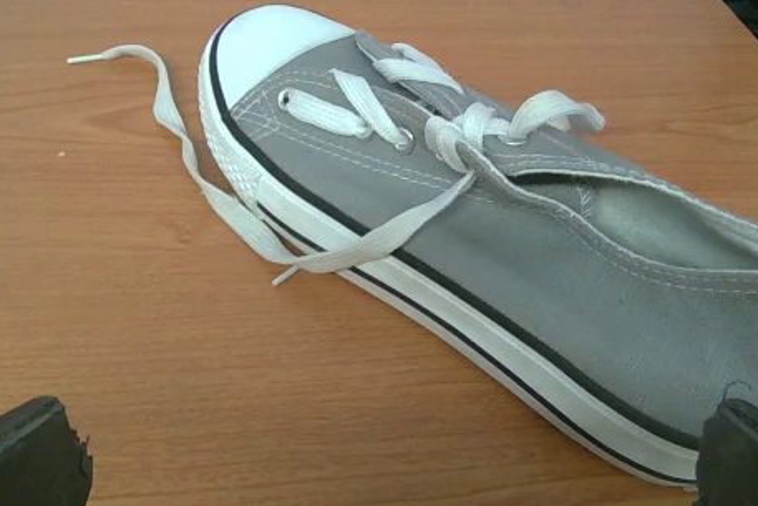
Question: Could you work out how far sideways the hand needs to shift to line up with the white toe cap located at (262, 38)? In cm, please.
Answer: left by 5.1 centimeters

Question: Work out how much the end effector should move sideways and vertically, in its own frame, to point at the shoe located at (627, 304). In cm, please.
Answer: right by 6.6 centimeters, then down by 2.9 centimeters

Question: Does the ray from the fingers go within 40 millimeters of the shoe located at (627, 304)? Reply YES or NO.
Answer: NO

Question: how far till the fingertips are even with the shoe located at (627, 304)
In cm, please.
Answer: approx. 7.8 centimeters

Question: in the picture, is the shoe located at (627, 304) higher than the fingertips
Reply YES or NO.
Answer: YES

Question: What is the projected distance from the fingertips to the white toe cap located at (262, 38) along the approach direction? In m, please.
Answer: approx. 0.192 meters

